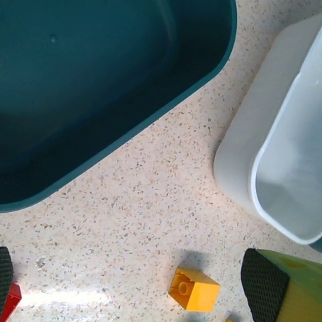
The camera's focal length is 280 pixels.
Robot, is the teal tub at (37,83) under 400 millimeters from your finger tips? yep
